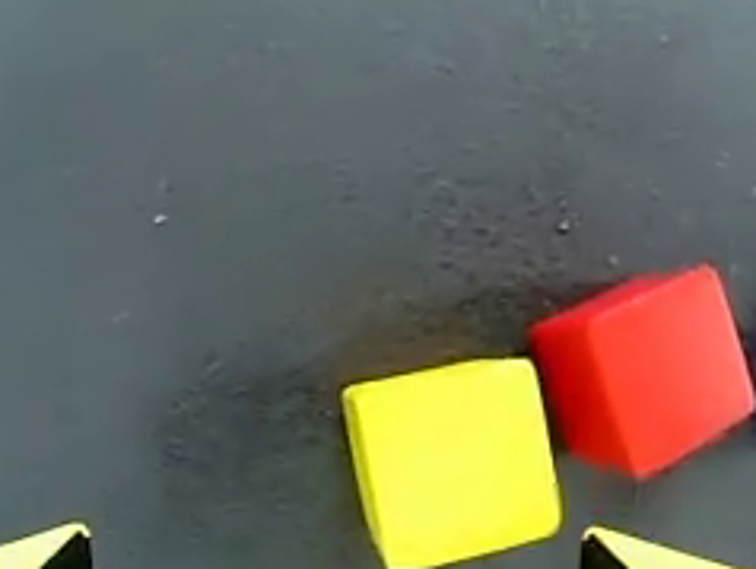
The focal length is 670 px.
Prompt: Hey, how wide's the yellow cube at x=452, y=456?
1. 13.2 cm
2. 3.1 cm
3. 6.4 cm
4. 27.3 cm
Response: 2

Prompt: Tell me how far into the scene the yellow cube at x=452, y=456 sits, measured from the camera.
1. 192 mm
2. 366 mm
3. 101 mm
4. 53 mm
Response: 3

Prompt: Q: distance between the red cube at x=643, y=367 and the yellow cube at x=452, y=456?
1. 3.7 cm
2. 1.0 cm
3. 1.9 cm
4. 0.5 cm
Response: 1

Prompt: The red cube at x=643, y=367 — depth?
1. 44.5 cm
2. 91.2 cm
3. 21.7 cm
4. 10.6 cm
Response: 4

